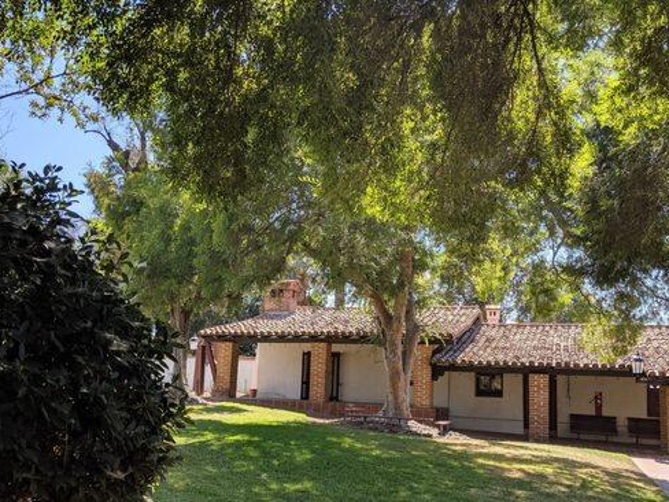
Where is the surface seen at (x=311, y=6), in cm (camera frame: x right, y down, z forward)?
(-19, -204, 593)

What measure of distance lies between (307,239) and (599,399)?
13.4m

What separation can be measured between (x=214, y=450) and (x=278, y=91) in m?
7.42

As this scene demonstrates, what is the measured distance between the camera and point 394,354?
20.1m

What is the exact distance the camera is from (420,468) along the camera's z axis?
1171 centimetres

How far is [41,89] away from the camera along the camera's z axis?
35.6ft

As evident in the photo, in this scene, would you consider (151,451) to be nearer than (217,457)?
Yes

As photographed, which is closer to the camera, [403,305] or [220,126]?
[220,126]

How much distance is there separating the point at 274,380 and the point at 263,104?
77.7 ft

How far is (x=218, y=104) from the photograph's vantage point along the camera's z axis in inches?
254

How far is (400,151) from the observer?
882cm

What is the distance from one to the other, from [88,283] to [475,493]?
772 centimetres

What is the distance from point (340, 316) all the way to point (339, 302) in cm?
887

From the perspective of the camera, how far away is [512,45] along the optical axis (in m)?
8.34

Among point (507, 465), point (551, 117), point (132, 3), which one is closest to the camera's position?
point (132, 3)

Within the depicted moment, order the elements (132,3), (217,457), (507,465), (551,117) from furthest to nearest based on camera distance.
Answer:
(507,465), (217,457), (551,117), (132,3)

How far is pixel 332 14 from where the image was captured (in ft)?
19.9

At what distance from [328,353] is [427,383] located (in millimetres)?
4064

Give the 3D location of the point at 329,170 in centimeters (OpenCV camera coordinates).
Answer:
(-6, -92, 818)

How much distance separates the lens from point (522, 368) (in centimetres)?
2265

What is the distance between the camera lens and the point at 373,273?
1760 centimetres

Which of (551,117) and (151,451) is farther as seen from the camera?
(551,117)

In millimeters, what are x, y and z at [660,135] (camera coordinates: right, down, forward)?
(4316, -1536, 9508)
